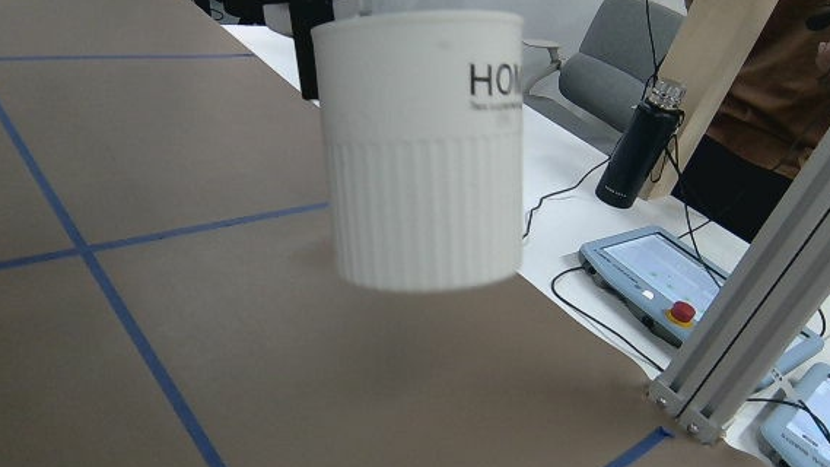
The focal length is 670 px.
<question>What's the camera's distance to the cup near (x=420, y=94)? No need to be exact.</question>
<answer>10 inches</answer>
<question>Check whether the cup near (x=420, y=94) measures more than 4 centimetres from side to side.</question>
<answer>Yes</answer>
